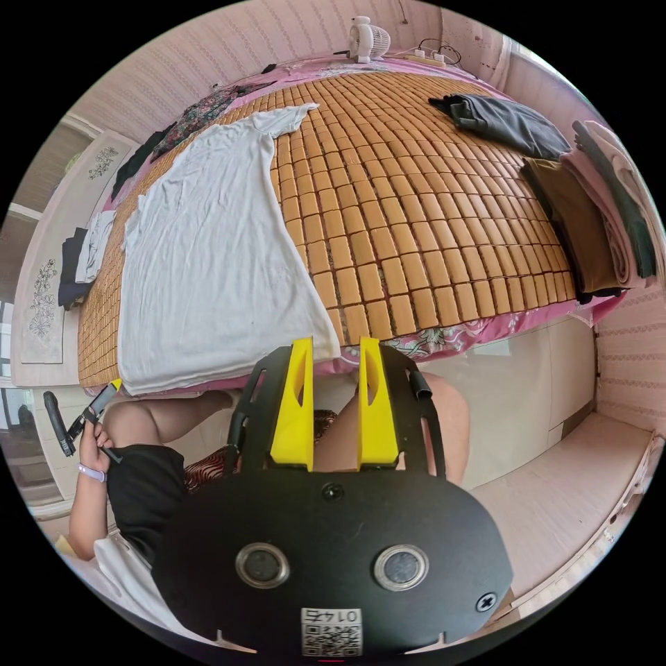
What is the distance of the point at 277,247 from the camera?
19.7 centimetres

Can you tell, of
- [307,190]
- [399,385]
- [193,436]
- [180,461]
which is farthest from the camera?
[193,436]

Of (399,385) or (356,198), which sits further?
(356,198)

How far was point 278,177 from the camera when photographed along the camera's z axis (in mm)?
211

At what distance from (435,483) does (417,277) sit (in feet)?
0.57

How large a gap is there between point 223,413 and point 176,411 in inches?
14.09

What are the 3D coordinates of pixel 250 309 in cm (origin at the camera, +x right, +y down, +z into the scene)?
(-9.1, -3.2, 20.2)

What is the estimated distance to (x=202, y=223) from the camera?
23.3 centimetres

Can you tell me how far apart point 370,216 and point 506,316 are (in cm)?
18.9

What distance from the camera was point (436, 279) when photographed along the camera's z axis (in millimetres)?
169

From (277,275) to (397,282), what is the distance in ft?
0.40

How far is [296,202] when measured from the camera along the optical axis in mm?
202

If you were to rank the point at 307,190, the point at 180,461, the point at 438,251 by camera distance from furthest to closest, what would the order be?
the point at 180,461 > the point at 307,190 > the point at 438,251

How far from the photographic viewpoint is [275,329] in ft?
0.64

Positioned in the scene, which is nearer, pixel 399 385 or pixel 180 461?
pixel 399 385

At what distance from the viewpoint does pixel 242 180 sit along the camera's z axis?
0.739ft

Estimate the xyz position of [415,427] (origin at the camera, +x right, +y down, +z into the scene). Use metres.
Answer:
(0.031, 0.033, 0.065)

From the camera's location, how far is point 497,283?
0.16 metres

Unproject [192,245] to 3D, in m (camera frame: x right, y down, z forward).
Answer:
(-0.215, -0.143, 0.232)

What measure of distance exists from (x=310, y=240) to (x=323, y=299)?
2.78 inches

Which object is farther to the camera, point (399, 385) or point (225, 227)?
point (225, 227)

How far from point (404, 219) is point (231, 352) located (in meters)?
0.24

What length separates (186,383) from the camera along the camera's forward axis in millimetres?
242
